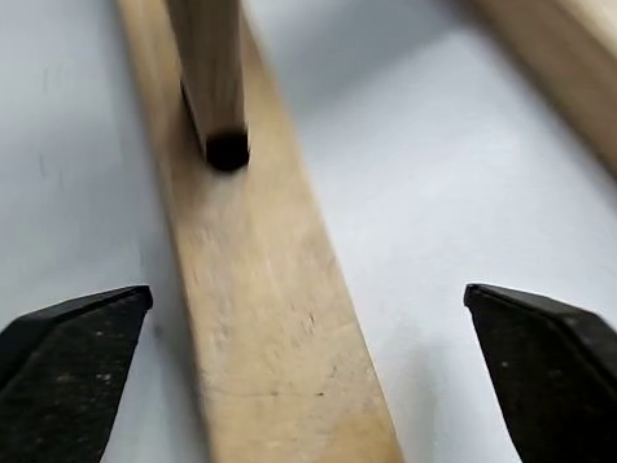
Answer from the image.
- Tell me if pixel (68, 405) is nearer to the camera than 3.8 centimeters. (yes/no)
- no
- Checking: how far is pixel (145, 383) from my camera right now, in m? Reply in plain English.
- Seen from the camera, pixel (145, 383) lies at a depth of 0.097 meters.
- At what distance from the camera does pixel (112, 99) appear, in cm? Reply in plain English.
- From the viewpoint of this photo, pixel (112, 99) is 13.9 centimeters away.
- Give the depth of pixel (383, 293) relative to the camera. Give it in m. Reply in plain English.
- Pixel (383, 293) appears at a camera distance of 0.112 meters.
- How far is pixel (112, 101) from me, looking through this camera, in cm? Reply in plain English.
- Pixel (112, 101) sits 13.8 centimeters from the camera.
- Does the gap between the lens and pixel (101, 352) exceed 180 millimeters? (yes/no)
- no
